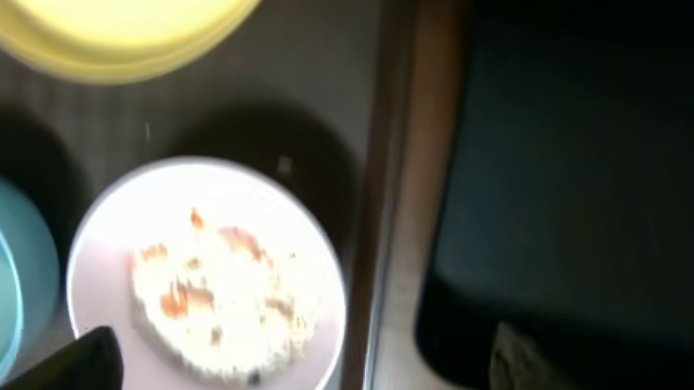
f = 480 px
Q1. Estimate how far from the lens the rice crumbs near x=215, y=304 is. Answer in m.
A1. About 0.227 m.

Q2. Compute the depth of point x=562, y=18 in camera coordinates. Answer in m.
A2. About 0.214 m.

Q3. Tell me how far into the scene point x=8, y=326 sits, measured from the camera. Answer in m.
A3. It's roughly 0.219 m from the lens.

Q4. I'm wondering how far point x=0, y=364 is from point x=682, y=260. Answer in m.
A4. Around 0.316 m, point to point.

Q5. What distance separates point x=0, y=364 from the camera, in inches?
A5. Point x=0, y=364 sits about 8.3 in away.

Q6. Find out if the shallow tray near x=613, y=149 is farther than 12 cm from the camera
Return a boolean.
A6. True

